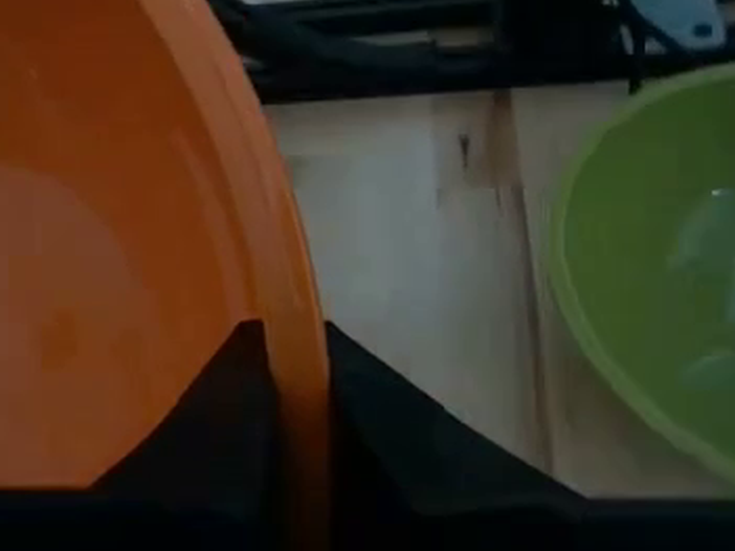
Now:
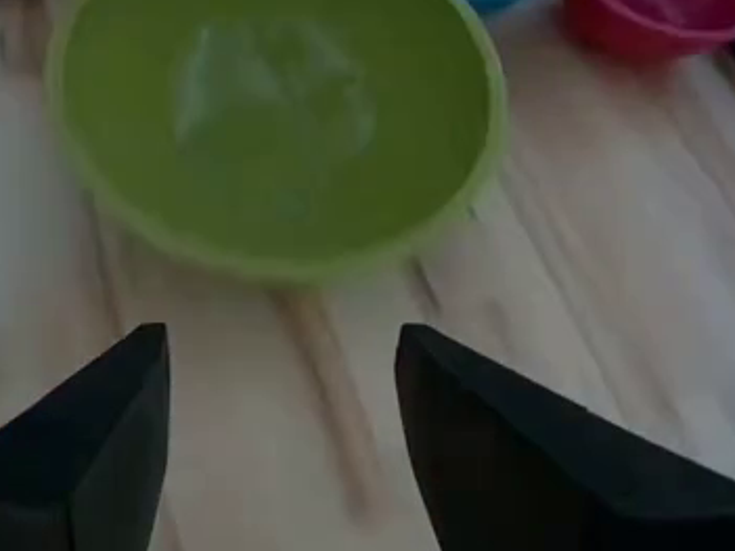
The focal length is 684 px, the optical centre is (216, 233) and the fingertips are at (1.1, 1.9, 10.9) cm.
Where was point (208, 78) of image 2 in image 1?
[712, 238]
